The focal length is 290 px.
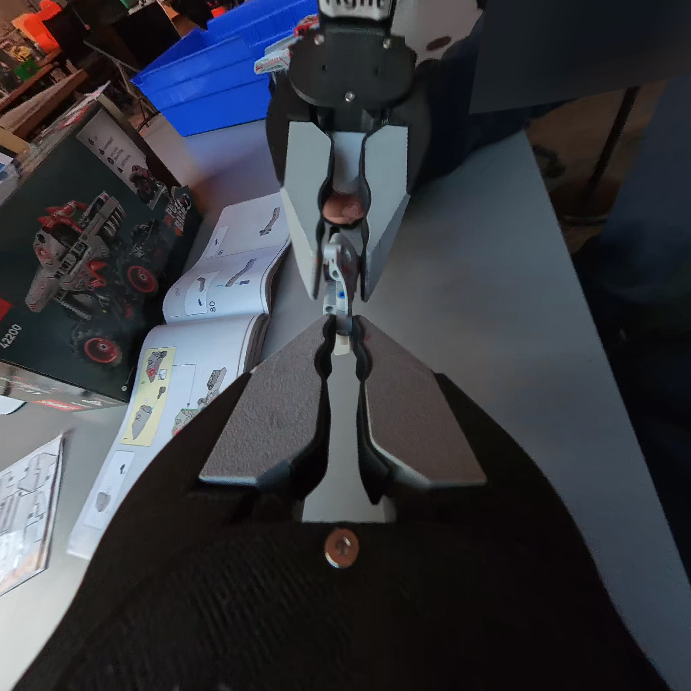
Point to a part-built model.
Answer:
(272, 59)

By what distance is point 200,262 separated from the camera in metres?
0.339

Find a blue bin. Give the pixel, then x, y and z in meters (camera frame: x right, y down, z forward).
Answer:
[224,75], at (-0.186, -0.416, 0.446)

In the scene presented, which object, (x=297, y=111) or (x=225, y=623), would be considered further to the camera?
(x=297, y=111)

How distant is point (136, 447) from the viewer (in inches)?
9.43

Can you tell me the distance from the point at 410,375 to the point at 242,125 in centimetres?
62.2

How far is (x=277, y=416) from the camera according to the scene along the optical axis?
0.080m

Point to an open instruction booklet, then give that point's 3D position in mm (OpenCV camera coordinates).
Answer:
(209,299), at (-132, -45, 282)

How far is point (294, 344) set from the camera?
4.30 inches

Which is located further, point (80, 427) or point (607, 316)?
point (80, 427)

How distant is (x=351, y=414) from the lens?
0.641 ft

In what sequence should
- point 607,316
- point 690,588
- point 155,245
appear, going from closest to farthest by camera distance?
point 690,588 → point 607,316 → point 155,245

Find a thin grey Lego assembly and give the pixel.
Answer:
[338,269]

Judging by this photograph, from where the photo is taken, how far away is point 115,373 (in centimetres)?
25.9

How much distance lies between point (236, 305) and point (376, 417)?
0.228m

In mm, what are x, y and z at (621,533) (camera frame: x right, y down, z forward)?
(121, 83, 127)

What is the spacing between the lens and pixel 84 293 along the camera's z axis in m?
0.244

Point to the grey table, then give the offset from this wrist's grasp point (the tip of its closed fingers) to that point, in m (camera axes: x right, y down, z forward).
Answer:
[467,299], offset (0.088, -0.018, 0.055)

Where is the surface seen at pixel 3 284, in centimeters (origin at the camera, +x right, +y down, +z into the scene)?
(-23.4, -4.1, 19.8)

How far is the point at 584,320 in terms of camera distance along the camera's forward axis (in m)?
0.174

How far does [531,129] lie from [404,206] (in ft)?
5.908

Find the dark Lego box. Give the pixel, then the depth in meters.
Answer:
[75, 261], 0.241 meters

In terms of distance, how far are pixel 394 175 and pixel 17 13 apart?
7.059 m
